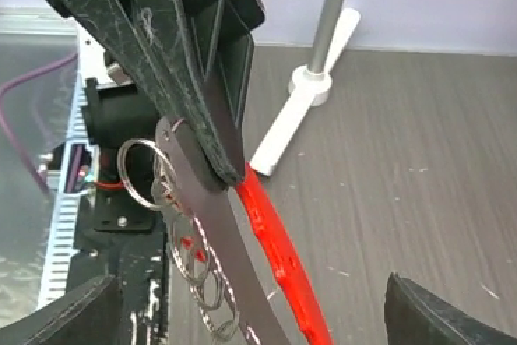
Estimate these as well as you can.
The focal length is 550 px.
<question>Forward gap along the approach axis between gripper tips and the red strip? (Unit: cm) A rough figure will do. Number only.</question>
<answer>4</answer>
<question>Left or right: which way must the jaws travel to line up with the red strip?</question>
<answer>right</answer>
